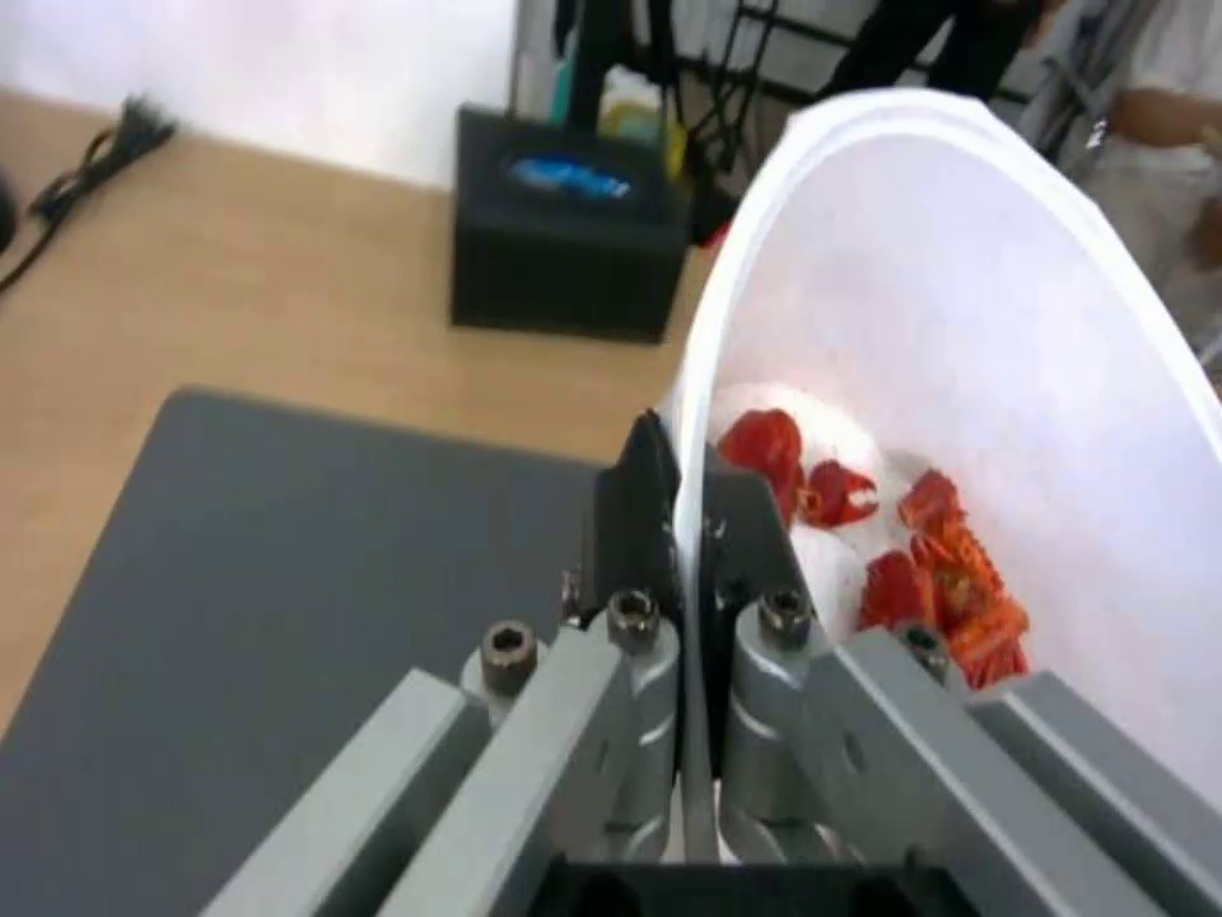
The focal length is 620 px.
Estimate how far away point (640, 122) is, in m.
0.932
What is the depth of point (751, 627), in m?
0.098
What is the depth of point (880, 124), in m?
0.169
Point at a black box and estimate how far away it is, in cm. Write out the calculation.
Position in the image: (565, 228)
Opposite edges: (453, 214), (688, 237)
Apparent span = √((688 − 453)² + (237 − 214)²) = 236 px
True span ≈ 20.1 cm
Distance from the camera = focal length × true span / apparent span = 620 × 20.1 / 236 = 52.8 cm
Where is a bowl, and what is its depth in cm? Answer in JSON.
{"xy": [994, 319], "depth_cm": 20.7}
